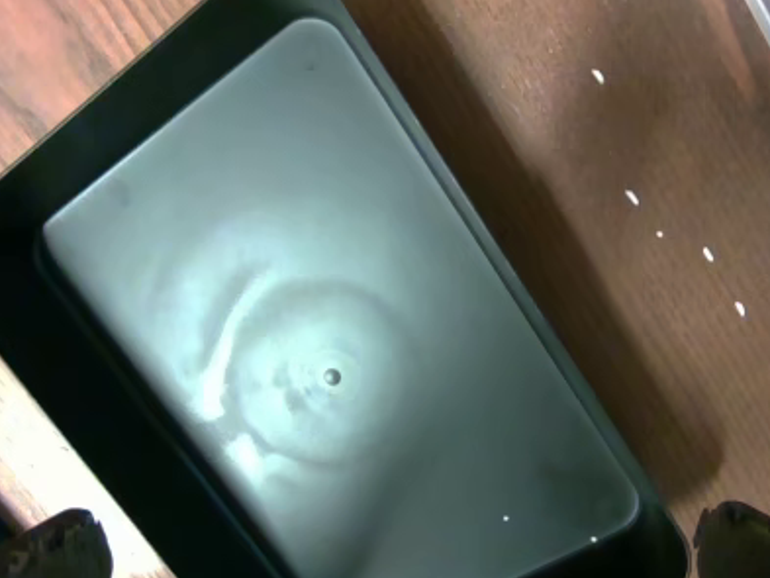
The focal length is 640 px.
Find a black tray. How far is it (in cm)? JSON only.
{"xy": [238, 287], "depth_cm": 27.0}
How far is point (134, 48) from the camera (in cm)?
25.4
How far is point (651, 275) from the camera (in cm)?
24.9
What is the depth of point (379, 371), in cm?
27.1
